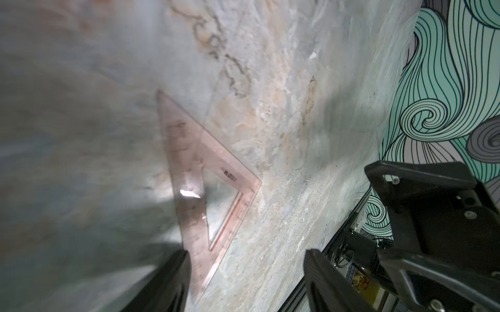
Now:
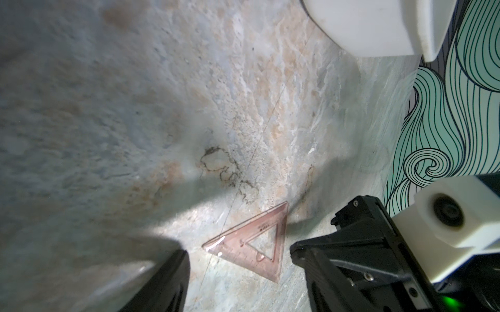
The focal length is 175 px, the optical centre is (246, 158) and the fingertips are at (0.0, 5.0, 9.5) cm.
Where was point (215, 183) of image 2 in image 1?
[187, 39]
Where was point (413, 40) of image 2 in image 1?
out of view
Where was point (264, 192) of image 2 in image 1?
[257, 89]
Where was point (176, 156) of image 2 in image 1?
out of view
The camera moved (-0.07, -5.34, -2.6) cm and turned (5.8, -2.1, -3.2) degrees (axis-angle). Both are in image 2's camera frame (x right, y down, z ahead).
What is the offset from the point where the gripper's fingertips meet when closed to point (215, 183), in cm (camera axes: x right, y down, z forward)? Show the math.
Match in image 1: (187, 39)
Lens distortion: small
Corrected for the turn = (187, 39) rotated by (-5.8, 2.1, 3.2) degrees = (203, 62)
Parallax in y = 62 - 183 = -121 px
Pixels from centre = 62 - 158 = -96 px
Depth = (focal length * move down - pixels from centre * move ahead) / parallax = (175 * (-5.34) - (-96) * (-2.6)) / (-121) = (-934.5 - 249.6) / (-121) = -1184.1 / (-121) = 9.8 cm
Right of the camera = (x - centre x) * depth / focal length = (215 - 246) * 9.8 / 175 = -1.7 cm
Down from the camera = (y - centre y) * depth / focal length = (183 - 158) * 9.8 / 175 = 1.4 cm
Offset = (right, down, depth) - fingertips = (-1.7, 1.4, 9.8) - (0.0, 5.0, 9.5) = (-1.7, -3.6, 0.3) cm
Between the fingers? no
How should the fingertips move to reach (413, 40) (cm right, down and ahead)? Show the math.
Match in image 1: out of view, so can't triangulate
Depth: about 11.2 cm
Right of the camera: about 10.7 cm
Down from the camera: about -7.1 cm
Offset = (right, down, depth) - fingertips = (10.7, -7.1, 11.2) - (0.0, 5.0, 9.5) = (10.7, -12.1, 1.7) cm
Between the fingers? no
